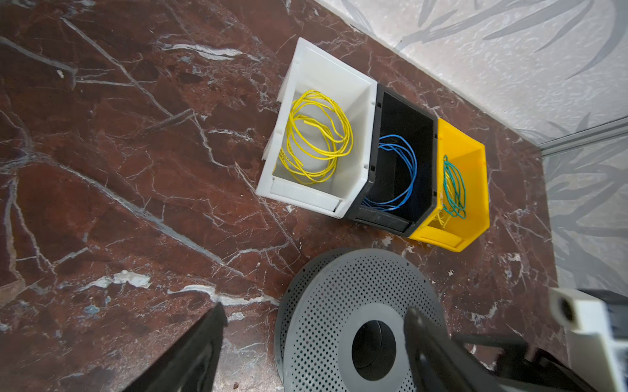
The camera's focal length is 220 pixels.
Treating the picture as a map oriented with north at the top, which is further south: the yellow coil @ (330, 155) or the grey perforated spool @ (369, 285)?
the grey perforated spool
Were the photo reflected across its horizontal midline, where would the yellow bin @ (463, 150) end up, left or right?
right
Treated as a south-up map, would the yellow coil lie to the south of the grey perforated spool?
yes
